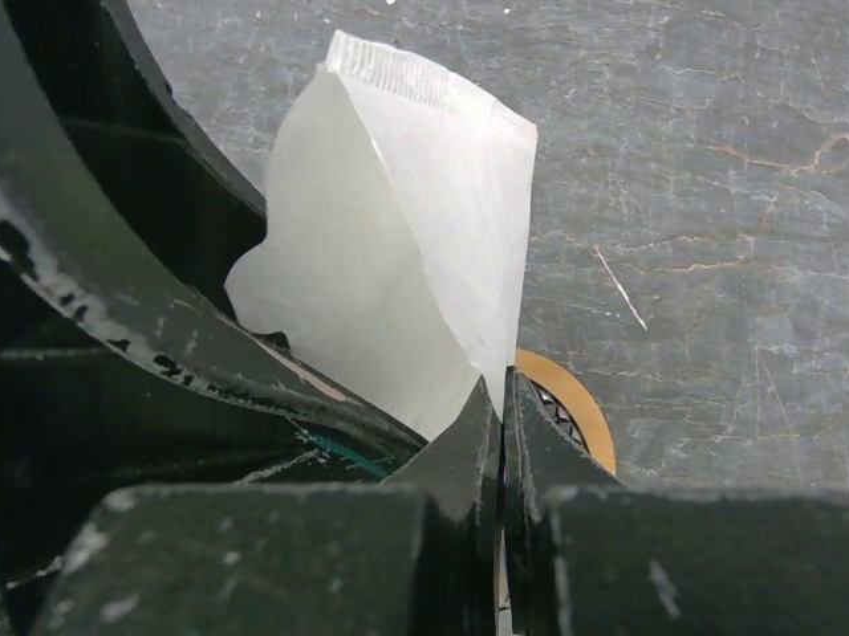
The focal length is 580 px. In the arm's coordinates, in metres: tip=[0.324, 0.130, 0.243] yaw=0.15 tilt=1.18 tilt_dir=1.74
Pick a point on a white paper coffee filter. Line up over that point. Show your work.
White paper coffee filter: pixel (403, 278)
Going straight down, the gripper lands at: (504, 384)
Gap right in the image ≈ -0.021 m
Gap up in the image ≈ 0.017 m
Image right, in the arm's axes = (cos(yaw), sin(yaw)) = (cos(0.15), sin(0.15)) = (0.989, 0.149)
Image up, in the arm's axes = (-sin(yaw), cos(yaw)) = (-0.149, 0.989)
Move = gap right × image right + gap up × image up = -0.021 × (0.989, 0.149) + 0.017 × (-0.149, 0.989) = (-0.023, 0.014) m
Target = tip + move = (0.324, 0.130) + (-0.023, 0.014) = (0.301, 0.144) m
Length of the move = √((-0.023)² + 0.014²) = 0.027 m
Lined up to begin with (within 0.02 m)? 0.027 ≥ 0.02, so no
